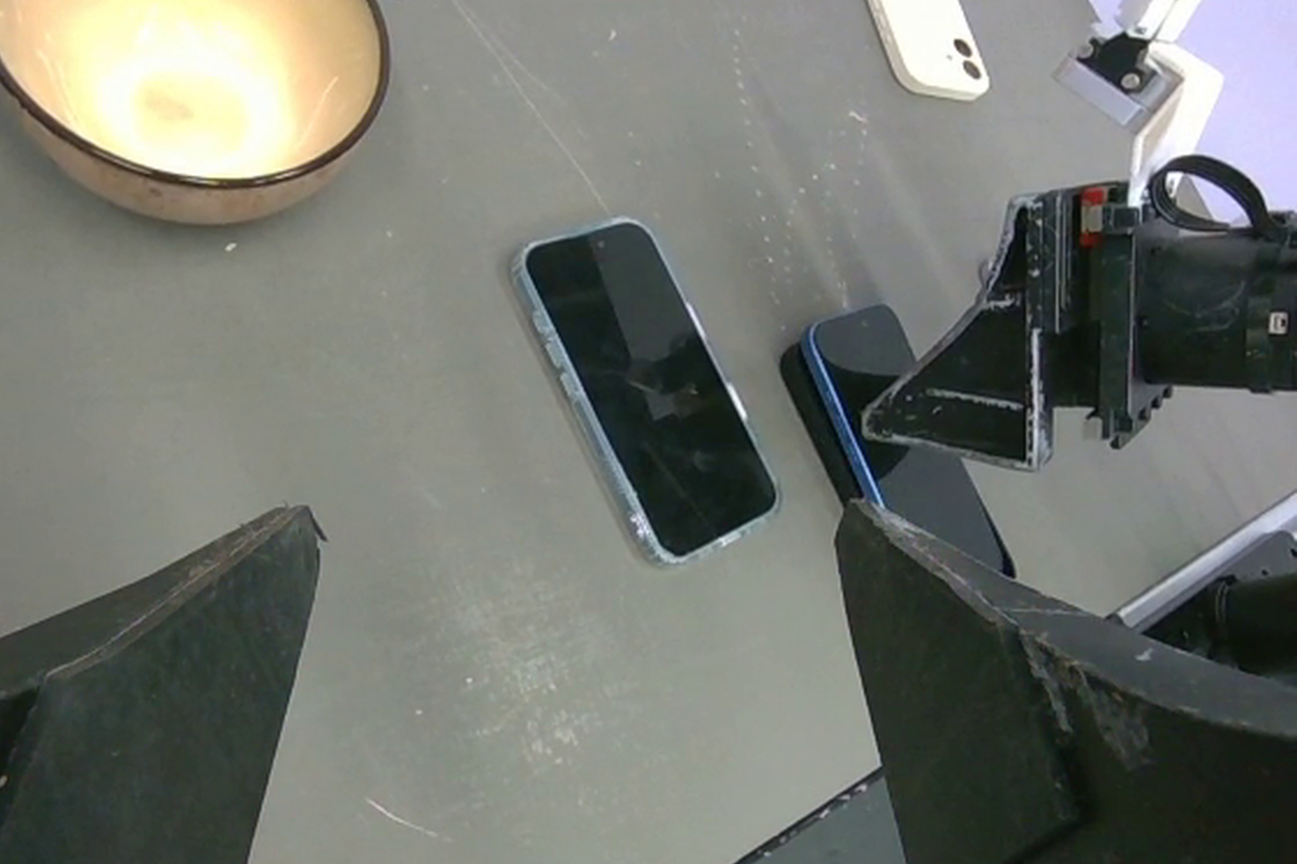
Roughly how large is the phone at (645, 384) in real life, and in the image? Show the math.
Real size ≈ 14.9 cm
Opposite edges: (573, 235), (724, 545)
Apparent size = √((724 - 573)² + (545 - 235)²) = 345 px
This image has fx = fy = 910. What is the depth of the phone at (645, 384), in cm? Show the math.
Depth = focal length × real size / apparent size = 910 × 14.9 / 345 = 39.3 cm
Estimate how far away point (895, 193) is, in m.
0.52
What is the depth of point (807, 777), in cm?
36.9
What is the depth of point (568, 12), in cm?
46.0
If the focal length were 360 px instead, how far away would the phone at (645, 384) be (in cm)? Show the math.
Depth = focal length × real size / apparent size = 360 × 14.9 / 345 = 15.5 cm
